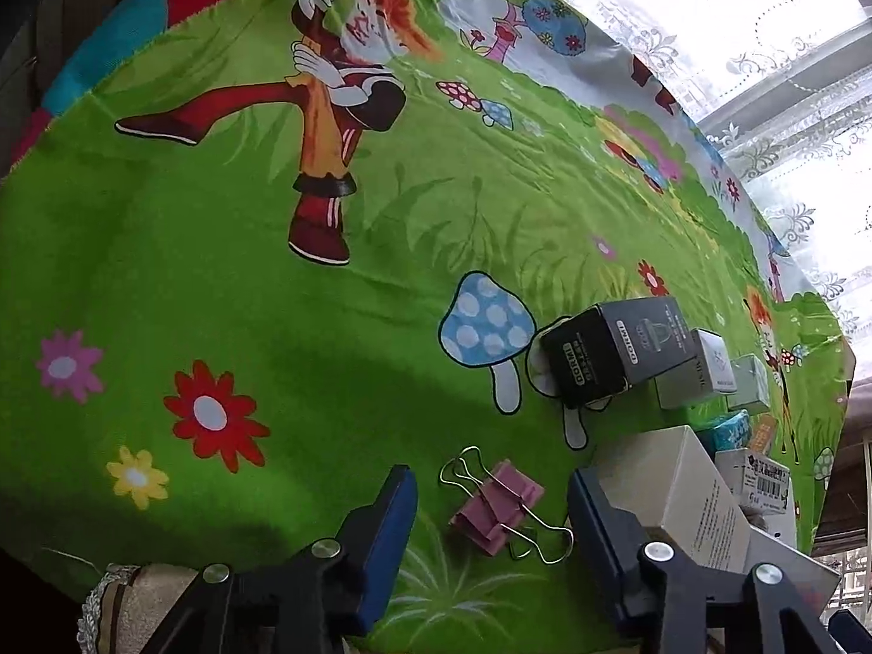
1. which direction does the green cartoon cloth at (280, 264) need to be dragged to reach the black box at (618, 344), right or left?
right
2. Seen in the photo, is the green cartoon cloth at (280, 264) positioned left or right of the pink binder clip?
left
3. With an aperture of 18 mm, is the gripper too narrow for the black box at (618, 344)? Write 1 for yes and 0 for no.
1
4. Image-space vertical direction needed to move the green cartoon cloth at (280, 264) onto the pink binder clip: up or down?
down
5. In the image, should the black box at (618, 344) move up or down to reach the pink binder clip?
down
